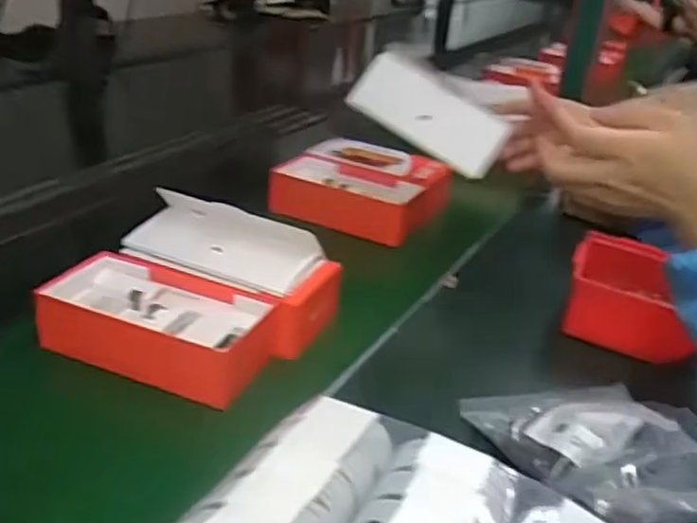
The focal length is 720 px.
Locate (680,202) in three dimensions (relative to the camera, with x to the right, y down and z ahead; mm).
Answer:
(242, -43, 525)

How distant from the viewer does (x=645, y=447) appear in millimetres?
465

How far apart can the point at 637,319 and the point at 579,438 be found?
0.215m

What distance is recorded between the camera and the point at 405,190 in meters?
0.906

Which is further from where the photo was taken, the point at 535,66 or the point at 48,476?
the point at 535,66

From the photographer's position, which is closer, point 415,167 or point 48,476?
point 48,476

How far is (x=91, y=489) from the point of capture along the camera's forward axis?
498 millimetres

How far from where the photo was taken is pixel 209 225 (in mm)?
665

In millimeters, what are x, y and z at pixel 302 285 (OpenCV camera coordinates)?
(-40, 21, 621)

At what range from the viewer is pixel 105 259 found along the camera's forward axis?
64.7 cm

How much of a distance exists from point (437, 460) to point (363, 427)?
4.4cm

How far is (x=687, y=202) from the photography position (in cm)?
52.3

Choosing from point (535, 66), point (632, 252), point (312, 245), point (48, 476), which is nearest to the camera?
point (48, 476)

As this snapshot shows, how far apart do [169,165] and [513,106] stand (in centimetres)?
55.8

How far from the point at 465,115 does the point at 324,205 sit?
0.652 ft

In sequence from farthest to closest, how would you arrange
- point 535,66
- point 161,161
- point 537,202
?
point 535,66 → point 161,161 → point 537,202

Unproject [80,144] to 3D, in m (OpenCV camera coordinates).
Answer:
(-0.543, -0.236, 1.456)

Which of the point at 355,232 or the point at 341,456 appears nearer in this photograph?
the point at 341,456

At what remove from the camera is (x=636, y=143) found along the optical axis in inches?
19.56

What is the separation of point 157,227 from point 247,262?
95 millimetres

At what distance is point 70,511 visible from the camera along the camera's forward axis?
0.482 m

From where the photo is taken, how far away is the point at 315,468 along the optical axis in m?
0.357

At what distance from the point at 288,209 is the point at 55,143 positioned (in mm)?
760
